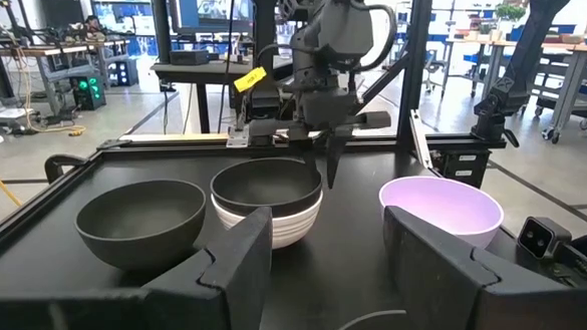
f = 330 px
Q1. Tell me the distance between the spot at (26, 84) and the spot at (79, 169). Answer in m.
A1. 4.468 m

Q2. Please report the distance between the lens and the white bowl at (282, 227). Answer in m.
A2. 0.392 m

Q3. The spot at (76, 235) and the spot at (79, 169): which one is nearer to the camera?
A3. The spot at (76, 235)

Q4. What's the depth to the spot at (228, 68), in m?
A4. 1.184 m

Q5. How far into the scene is the black bowl at (268, 185), counting from the camera, in m?
A5. 0.517 m

Q6. Depth of the spot at (26, 84) minus depth of the spot at (535, 54), in m?
A6. 3.254 m

